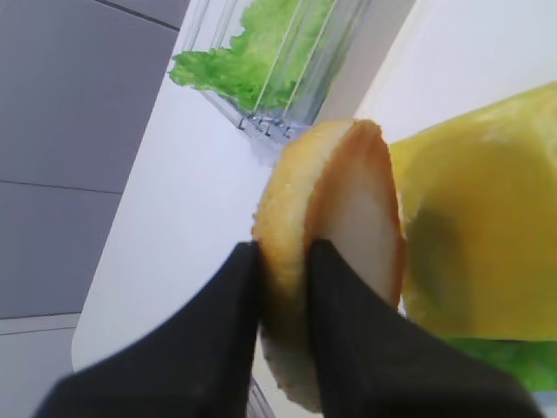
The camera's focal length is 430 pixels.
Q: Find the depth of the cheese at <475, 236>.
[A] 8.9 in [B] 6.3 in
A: [B]
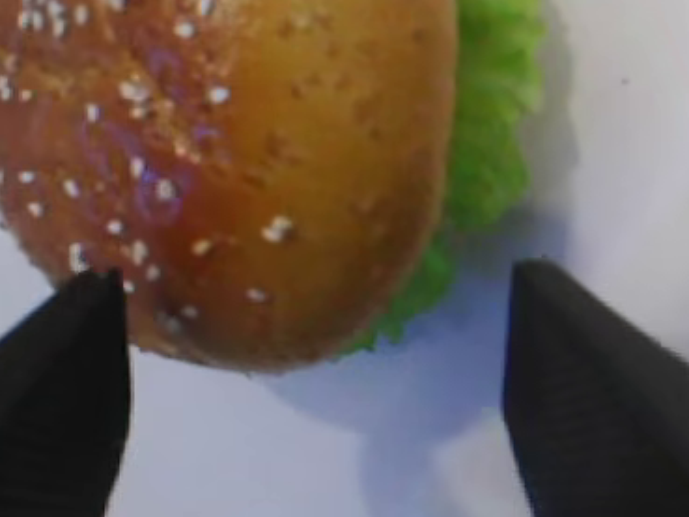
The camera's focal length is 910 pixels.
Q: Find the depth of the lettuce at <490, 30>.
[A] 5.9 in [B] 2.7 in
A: [A]
